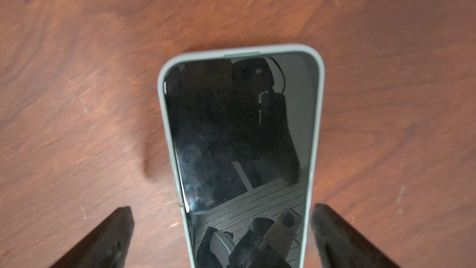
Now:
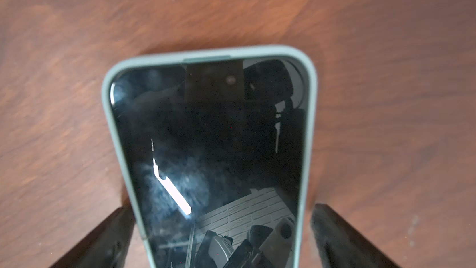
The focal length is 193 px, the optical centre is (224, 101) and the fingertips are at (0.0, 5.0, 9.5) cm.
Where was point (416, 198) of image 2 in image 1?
[403, 171]
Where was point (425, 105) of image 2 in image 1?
[408, 91]
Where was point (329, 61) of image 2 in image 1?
[332, 56]
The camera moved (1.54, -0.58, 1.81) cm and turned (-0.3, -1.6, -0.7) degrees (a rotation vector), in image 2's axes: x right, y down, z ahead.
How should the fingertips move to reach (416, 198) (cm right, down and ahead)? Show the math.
In image 1: (403, 171)
Lens distortion: small
Corrected for the turn = (403, 171) rotated by (0.3, 1.6, 0.7) degrees = (412, 174)
Shift in y = 174 - 198 = -24 px
Pixels from centre = 174 - 101 = 73 px
Depth = (focal length * move down - pixels from centre * move ahead) / shift = (193 * (-0.58) - 73 * 1.81) / (-24) = (-111.94 - 132.13) / (-24) = -244.07 / (-24) = 10.2 cm
Right of the camera ≈ 10.3 cm
Down from the camera ≈ 4.8 cm
Offset = (right, down, depth) - fingertips = (10.3, 4.8, 10.2) - (0.0, 5.0, 9.5) = (10.3, -0.2, 0.7) cm
Would the fingertips close on that exact spot? no
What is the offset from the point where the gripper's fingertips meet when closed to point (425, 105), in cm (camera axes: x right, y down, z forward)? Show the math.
In image 1: (408, 91)
Lens distortion: small, but non-square pixels can throw off triangulation
Estimated depth ≈ 8.6 cm
Right of the camera = (x - centre x) * depth / focal length = (425 - 224) * 8.6 / 193 = 9.0 cm
Down from the camera = (y - centre y) * depth / focal length = (105 - 101) * 8.6 / 193 = 0.2 cm
Offset = (right, down, depth) - fingertips = (9.0, 0.2, 8.6) - (0.0, 5.0, 9.5) = (9.0, -4.8, -0.9) cm
Would the fingertips close on that exact spot? no
